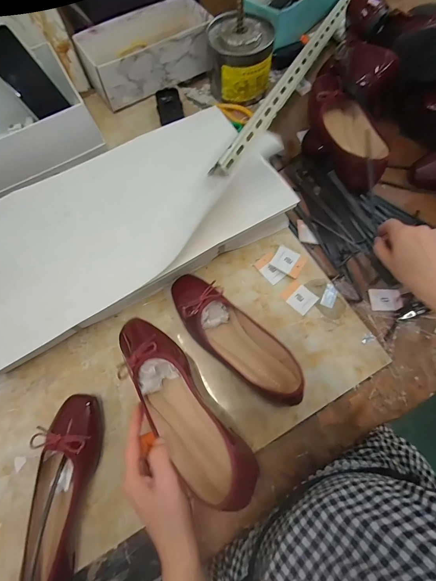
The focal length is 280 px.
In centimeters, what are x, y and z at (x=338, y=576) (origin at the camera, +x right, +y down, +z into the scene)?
(9.7, 23.0, 23.0)

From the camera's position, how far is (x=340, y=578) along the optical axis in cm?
22.8

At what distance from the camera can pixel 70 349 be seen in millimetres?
453

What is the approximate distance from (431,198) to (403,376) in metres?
0.357

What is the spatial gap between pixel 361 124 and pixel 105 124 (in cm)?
50.8

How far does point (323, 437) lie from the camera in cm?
40.3

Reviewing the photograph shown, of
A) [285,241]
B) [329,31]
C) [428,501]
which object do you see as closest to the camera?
[428,501]

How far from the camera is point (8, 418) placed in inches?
16.76

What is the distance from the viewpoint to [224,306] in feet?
1.449

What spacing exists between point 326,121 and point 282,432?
0.558 metres

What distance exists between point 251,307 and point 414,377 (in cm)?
26.3

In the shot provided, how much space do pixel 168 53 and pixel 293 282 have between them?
53.5cm

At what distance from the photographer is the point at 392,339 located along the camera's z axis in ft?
1.471

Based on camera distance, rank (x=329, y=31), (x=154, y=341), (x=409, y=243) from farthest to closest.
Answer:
(x=329, y=31)
(x=409, y=243)
(x=154, y=341)

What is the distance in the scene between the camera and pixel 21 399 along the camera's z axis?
0.429 metres

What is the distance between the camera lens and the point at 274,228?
509mm

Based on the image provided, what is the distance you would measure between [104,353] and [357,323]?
1.337ft

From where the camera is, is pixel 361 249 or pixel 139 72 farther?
pixel 139 72

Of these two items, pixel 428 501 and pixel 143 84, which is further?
pixel 143 84

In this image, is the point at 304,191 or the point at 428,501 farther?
the point at 304,191

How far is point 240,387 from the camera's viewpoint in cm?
42.7

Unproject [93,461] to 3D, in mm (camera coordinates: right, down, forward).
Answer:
(-171, 236, 387)

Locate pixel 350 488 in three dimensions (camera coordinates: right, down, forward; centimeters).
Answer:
(13.1, 19.6, 28.2)
